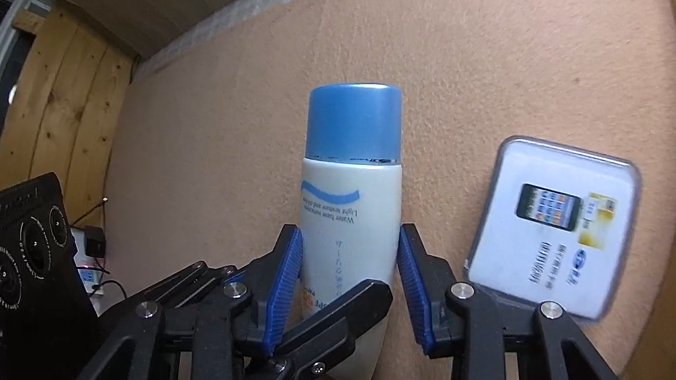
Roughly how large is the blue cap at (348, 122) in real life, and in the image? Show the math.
Actual size ≈ 3.2 cm
Opposite edges: (308, 121), (401, 124)
Apparent size = √((401 - 308)² + (124 - 121)²) = 93 px
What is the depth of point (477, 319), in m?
0.063
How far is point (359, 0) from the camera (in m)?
0.163
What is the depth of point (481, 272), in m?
0.097
